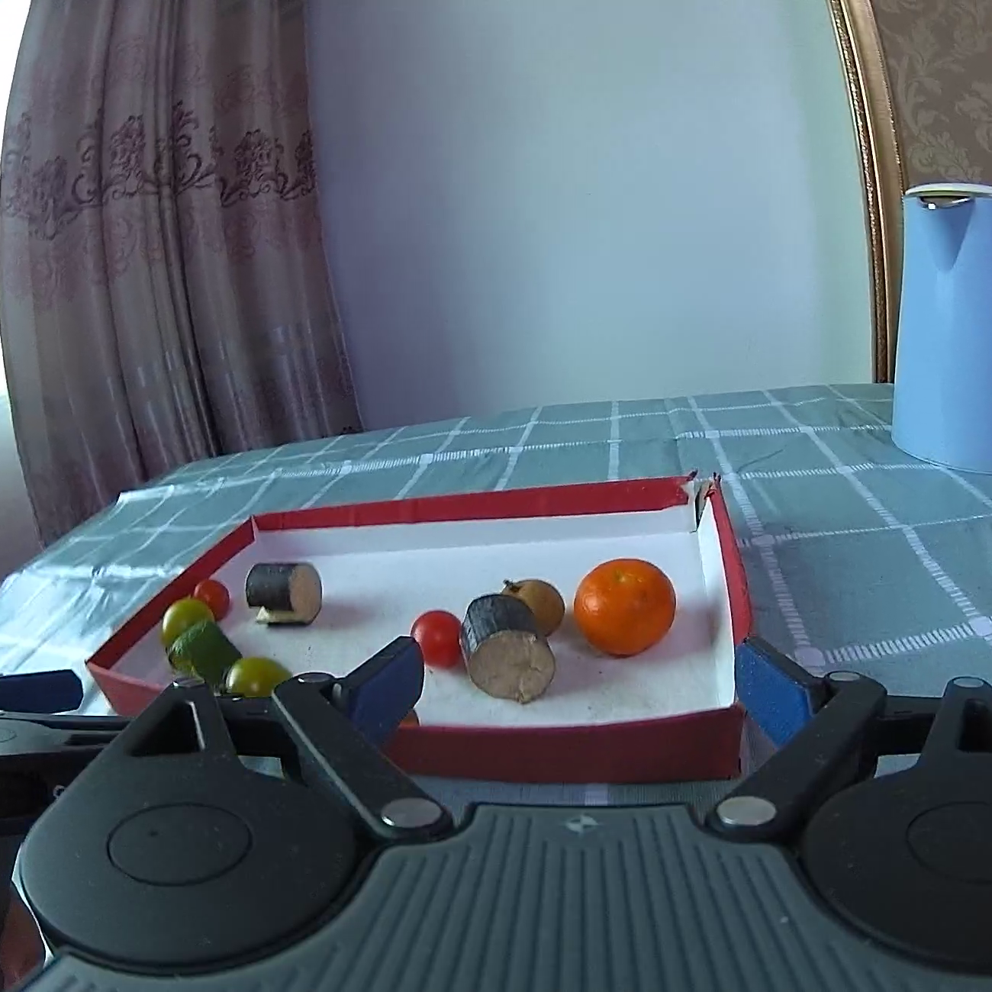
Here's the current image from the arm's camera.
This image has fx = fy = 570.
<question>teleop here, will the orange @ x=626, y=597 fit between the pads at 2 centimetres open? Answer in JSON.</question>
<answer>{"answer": false}</answer>
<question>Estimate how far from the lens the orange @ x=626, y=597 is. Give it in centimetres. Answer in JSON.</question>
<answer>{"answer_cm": 23.5}</answer>
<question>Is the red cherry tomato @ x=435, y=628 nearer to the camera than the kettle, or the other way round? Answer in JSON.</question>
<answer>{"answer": "red cherry tomato"}</answer>
